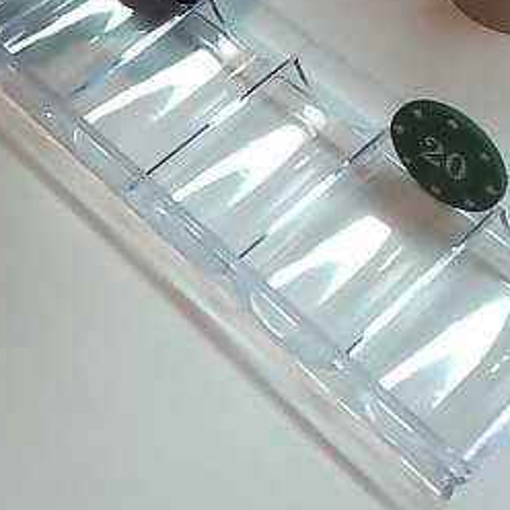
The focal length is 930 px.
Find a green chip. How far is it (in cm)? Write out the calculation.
Pixel: (447, 151)
Edges: (402, 107), (496, 202)
Span in the image = sqrt((496 - 402)^2 + (202 - 107)^2) = 134 px
True span: about 3.8 cm
Distance from the camera = focal length * true span / span in the image = 930 * 3.8 / 134 = 26.4 cm
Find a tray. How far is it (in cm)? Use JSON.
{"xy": [418, 321], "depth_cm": 26.9}
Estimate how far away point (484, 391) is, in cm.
25.7
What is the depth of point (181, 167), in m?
0.304
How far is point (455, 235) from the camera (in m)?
0.283
